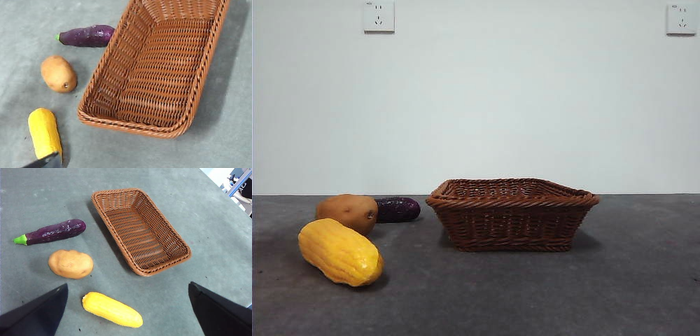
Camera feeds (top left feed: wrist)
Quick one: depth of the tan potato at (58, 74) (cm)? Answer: 52.3cm, roughly.
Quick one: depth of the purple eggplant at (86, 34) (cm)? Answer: 57.7cm, roughly.
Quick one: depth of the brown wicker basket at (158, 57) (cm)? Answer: 51.2cm, roughly.
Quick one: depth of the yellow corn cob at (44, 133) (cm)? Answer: 48.2cm, roughly.
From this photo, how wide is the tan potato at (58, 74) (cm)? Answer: I'd put it at 5.7cm.
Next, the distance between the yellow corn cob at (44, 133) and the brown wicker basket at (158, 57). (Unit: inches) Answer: I get 9.3in.
